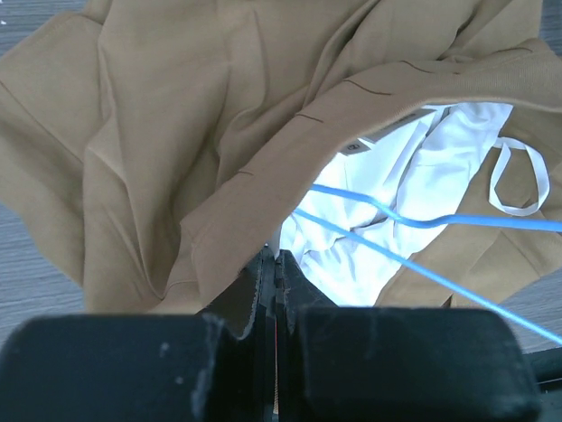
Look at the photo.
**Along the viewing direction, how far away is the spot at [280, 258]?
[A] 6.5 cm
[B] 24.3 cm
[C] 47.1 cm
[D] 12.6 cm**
[D]

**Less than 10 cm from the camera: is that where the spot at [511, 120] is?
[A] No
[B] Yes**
[A]

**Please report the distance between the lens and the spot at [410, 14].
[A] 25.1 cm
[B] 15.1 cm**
[A]

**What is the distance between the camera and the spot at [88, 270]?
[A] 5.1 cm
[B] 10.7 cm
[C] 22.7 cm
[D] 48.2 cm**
[C]

